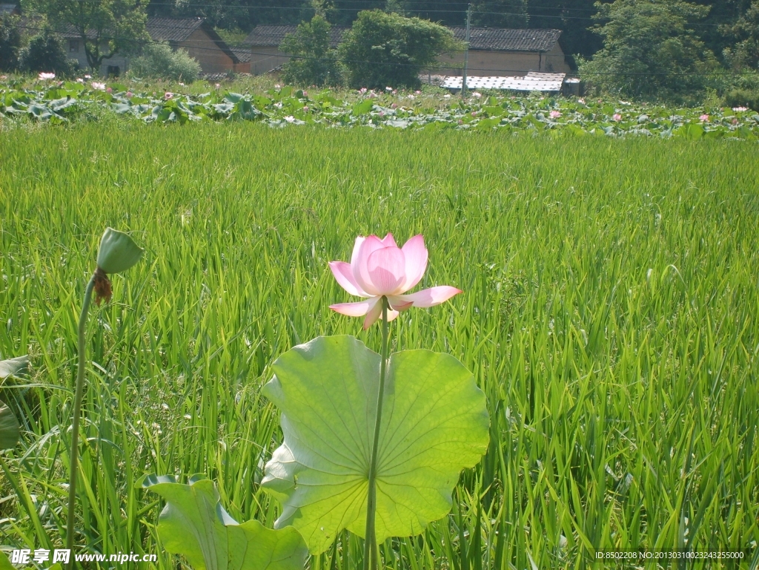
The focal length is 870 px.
width check, the large green lotus leaf seen at (347, 430) vs 17 centimetres: is it wider
Reply YES or NO. -> YES.
width check, the lotus seed pod seen at (117, 251) vs 20 centimetres: is it wider
Reply YES or NO. -> NO.
What's the depth to the lotus seed pod seen at (117, 251)? A rough figure will do. Say it as you would aloud. -> One hundred forty-three centimetres.
Guess how far the large green lotus leaf seen at (347, 430) is from the lens. A rough figure will do. Say it as you would aloud. -> One hundred forty-six centimetres.
